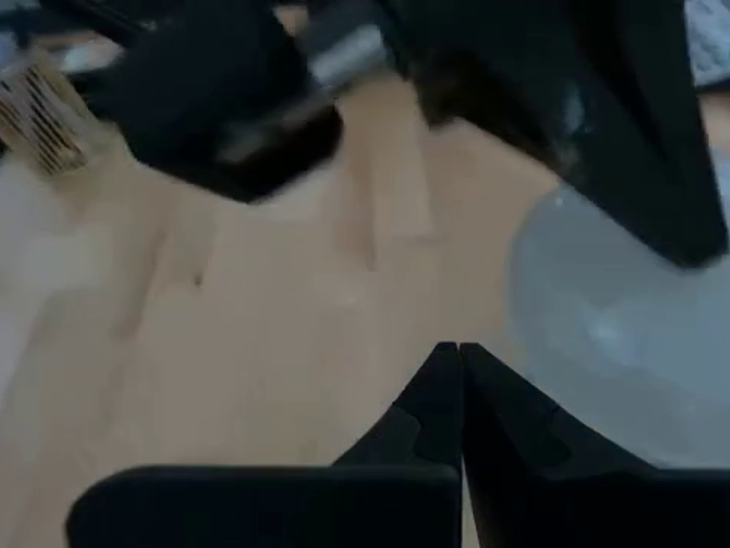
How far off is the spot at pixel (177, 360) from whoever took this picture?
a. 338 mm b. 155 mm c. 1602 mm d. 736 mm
a
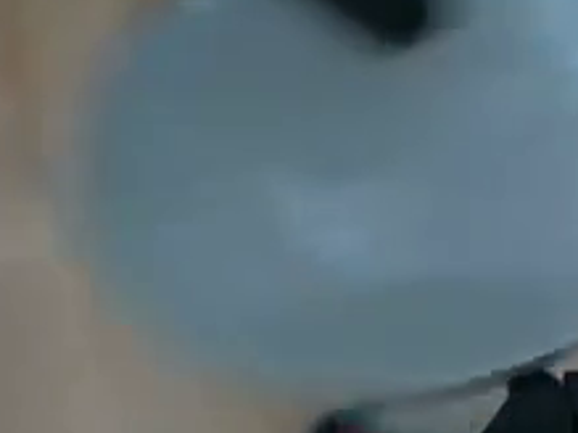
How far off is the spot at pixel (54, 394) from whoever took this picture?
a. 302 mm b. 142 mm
a
